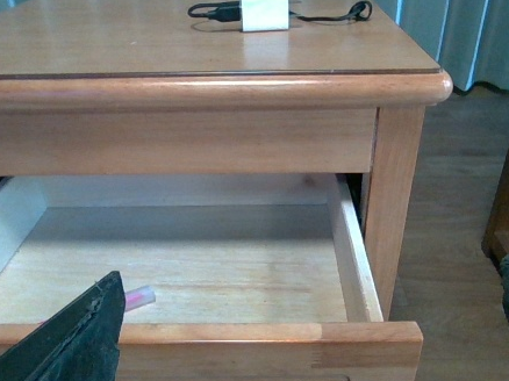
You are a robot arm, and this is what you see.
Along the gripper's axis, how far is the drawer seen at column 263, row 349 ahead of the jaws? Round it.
around 10 cm
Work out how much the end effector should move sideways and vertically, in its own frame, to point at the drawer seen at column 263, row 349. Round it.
1 cm to the left and 14 cm down
